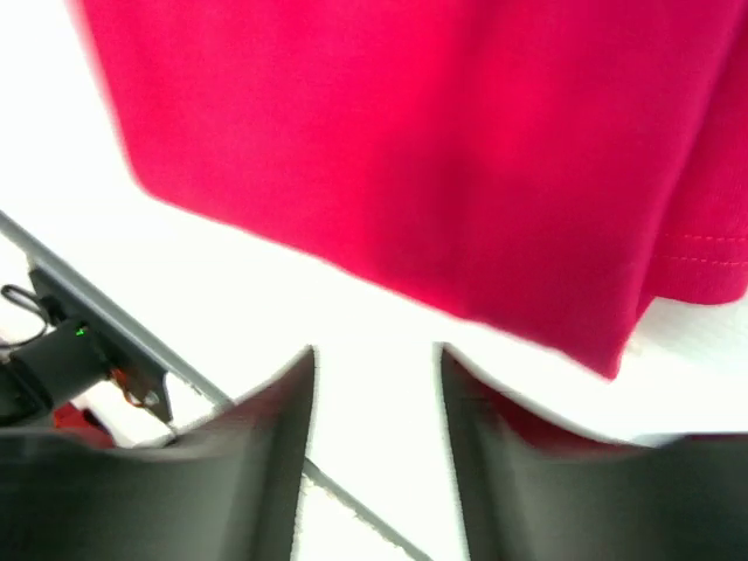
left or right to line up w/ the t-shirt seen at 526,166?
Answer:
right
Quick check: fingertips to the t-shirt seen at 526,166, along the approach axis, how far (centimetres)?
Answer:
2.3 cm
